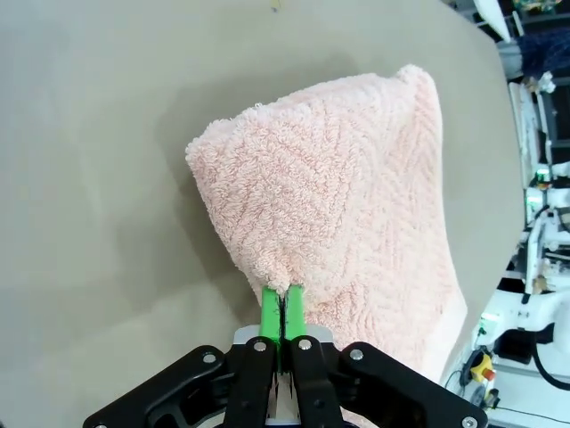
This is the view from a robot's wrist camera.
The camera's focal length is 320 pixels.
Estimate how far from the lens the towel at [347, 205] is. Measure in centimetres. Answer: 15.9 cm
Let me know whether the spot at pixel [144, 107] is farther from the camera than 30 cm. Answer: no
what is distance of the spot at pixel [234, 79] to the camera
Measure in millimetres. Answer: 185 mm
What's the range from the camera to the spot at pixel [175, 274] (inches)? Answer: 6.5 in
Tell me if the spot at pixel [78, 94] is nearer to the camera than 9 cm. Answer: no
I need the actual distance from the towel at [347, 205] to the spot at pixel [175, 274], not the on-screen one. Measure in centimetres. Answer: 9.7 cm
